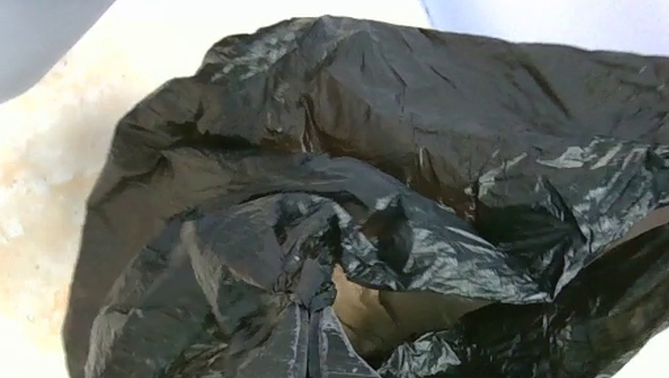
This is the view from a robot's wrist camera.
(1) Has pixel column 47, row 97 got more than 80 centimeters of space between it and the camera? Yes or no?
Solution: No.
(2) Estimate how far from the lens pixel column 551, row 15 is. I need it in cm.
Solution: About 73.0 centimeters from the camera.
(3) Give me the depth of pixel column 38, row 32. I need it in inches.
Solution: Maybe 11.0 inches.
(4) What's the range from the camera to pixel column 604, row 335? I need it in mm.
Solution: It's roughly 228 millimeters from the lens.
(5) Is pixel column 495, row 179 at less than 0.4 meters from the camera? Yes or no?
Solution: Yes.
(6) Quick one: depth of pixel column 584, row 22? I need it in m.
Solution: Roughly 0.708 meters.
